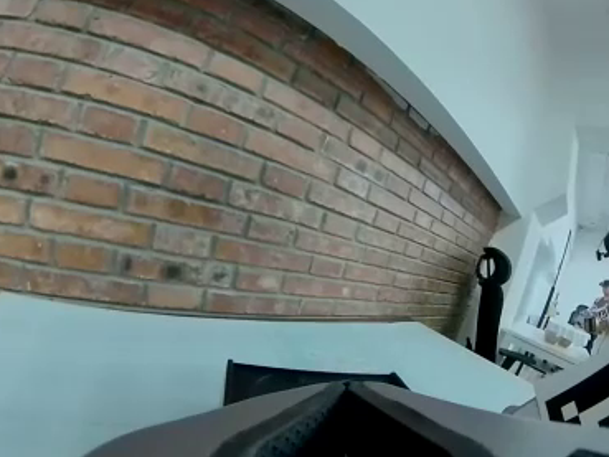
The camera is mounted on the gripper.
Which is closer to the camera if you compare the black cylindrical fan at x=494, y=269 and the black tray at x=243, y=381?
The black tray
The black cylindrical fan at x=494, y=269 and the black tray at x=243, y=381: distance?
114.4 centimeters
